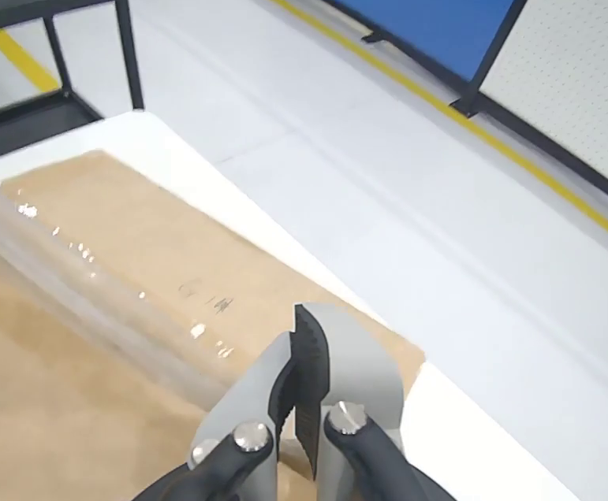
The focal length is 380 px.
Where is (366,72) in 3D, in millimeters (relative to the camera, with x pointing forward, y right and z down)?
(1995, 291, -843)

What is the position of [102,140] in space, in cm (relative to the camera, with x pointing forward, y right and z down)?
(58.0, -29.5, -15.3)

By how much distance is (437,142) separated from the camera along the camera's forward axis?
68.73 inches

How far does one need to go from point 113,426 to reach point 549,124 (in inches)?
82.73

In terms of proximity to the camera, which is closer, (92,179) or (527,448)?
(92,179)

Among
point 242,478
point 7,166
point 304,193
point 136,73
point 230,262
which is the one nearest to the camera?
point 242,478

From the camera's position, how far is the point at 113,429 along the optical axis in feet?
0.646

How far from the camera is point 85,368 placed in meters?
0.215

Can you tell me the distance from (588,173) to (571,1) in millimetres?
708

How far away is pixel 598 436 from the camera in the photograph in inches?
40.14

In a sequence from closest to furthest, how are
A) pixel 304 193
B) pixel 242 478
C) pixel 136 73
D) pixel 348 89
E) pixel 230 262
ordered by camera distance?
pixel 242 478
pixel 230 262
pixel 136 73
pixel 304 193
pixel 348 89

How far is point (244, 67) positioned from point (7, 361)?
1.842 metres

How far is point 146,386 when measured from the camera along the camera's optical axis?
214 millimetres

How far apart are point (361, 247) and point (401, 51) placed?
1.384m

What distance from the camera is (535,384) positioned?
1.082m

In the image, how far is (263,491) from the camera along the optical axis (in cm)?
7.5

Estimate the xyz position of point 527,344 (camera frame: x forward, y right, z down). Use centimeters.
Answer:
(116.8, 70.7, 30.9)

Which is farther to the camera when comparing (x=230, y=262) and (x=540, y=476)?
(x=540, y=476)

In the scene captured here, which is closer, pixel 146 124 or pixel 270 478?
pixel 270 478

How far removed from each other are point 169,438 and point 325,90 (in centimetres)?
182.2

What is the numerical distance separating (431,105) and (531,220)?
750mm

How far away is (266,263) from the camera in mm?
281

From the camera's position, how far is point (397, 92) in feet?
6.350
